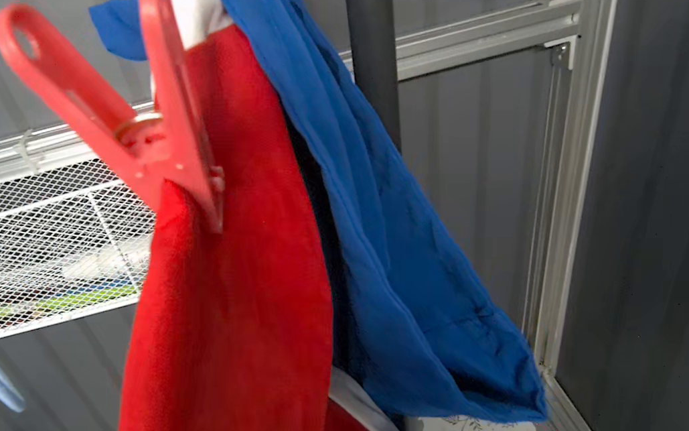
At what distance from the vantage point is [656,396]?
1.611 ft

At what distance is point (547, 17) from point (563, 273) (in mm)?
303

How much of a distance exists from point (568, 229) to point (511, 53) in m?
0.215

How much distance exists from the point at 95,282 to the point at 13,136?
0.518 feet

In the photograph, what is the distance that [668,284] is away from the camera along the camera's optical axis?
44.7 cm

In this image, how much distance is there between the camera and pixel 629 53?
44.5 centimetres

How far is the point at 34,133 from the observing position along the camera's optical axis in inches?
15.96

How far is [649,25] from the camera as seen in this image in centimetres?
41.7

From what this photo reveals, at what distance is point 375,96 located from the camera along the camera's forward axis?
0.238m

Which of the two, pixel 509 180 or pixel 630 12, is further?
pixel 509 180

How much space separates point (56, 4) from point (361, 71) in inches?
11.97

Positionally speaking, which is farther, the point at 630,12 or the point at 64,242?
the point at 630,12

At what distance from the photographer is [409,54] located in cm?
44.7

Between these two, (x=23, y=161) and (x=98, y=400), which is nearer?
(x=23, y=161)

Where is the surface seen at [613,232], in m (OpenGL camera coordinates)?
(0.282, -0.019, -0.509)

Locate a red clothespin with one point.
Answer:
[123, 108]

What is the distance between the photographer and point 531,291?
65.6 centimetres

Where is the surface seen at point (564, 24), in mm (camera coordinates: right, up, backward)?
(205, 166, -462)
